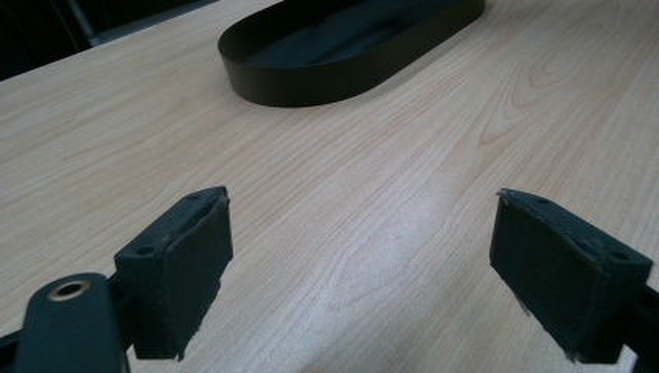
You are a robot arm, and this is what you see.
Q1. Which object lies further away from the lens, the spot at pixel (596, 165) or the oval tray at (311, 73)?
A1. the oval tray at (311, 73)

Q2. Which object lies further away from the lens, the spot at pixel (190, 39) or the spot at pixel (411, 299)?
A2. the spot at pixel (190, 39)

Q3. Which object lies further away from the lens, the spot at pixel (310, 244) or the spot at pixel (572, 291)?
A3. the spot at pixel (310, 244)

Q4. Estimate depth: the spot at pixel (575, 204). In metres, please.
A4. 0.157 meters

